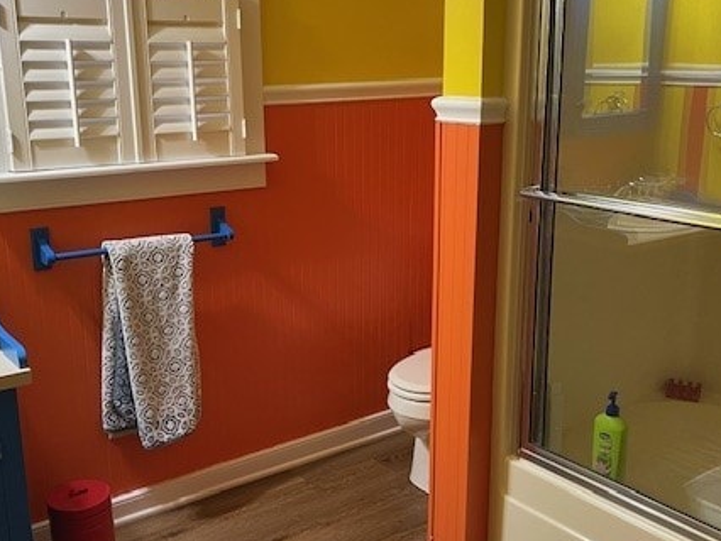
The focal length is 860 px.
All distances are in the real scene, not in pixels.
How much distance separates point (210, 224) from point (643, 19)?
1.33m

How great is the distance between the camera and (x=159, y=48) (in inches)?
92.1

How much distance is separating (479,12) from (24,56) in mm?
1124

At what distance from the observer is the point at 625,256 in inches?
87.5

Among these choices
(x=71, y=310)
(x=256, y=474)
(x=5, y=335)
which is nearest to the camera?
(x=5, y=335)

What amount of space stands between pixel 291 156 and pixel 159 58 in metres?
0.54

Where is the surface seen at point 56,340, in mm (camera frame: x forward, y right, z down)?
(2371, -840, 194)

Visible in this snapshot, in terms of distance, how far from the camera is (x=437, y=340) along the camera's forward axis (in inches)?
84.1

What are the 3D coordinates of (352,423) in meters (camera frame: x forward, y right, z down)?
(3.08, -0.03, 0.55)

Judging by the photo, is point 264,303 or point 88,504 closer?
point 88,504

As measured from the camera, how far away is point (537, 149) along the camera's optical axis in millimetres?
1936

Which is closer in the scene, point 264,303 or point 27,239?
point 27,239

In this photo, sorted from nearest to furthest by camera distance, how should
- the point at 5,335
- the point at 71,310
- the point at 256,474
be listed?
1. the point at 5,335
2. the point at 71,310
3. the point at 256,474

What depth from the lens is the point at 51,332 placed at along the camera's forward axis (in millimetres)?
2358

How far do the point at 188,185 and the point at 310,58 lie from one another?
0.57 m

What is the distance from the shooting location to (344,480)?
2846 mm

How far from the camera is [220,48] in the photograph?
2446mm

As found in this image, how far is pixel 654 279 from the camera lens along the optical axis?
7.76ft

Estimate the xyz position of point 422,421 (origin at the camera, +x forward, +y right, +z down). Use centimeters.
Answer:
(255, 18, 45)

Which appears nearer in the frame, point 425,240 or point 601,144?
point 601,144

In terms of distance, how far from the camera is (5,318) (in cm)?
227

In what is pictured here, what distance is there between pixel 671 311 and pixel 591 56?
0.85 meters

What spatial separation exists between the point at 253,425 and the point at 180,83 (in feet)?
3.70
